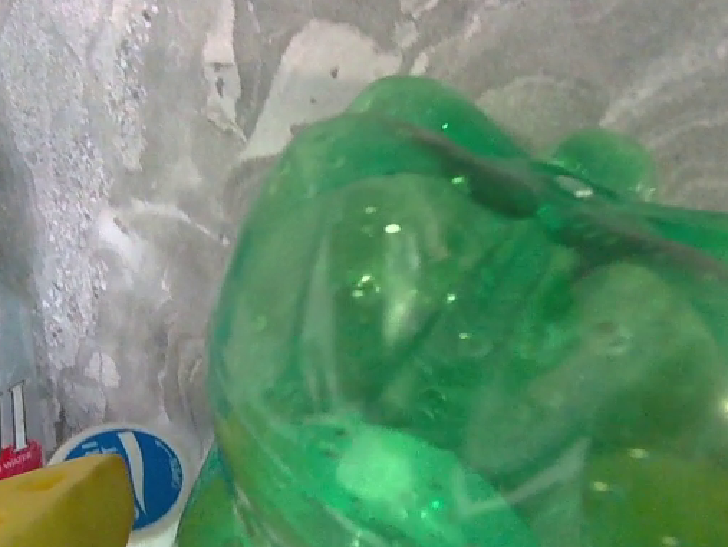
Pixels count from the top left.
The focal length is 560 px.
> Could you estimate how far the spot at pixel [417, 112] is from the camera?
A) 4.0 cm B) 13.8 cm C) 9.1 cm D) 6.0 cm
C) 9.1 cm
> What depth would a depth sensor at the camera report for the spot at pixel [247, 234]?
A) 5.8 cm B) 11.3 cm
B) 11.3 cm
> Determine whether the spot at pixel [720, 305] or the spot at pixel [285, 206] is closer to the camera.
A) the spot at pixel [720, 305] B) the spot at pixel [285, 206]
A) the spot at pixel [720, 305]
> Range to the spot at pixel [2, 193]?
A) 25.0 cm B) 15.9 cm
B) 15.9 cm
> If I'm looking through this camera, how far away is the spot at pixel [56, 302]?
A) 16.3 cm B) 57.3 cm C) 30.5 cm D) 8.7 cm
A) 16.3 cm
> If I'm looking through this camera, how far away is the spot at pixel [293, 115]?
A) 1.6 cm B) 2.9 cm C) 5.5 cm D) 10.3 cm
D) 10.3 cm
